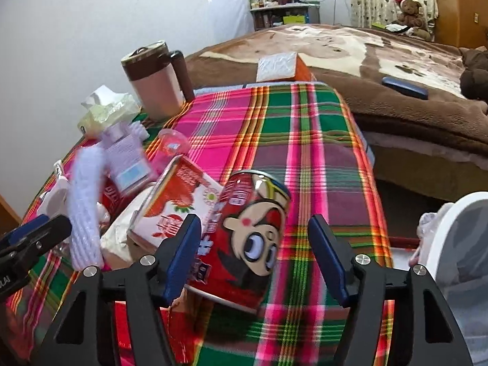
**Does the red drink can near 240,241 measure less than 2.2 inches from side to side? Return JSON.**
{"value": true}

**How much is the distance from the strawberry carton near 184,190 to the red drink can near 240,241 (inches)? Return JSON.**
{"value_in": 2.5}

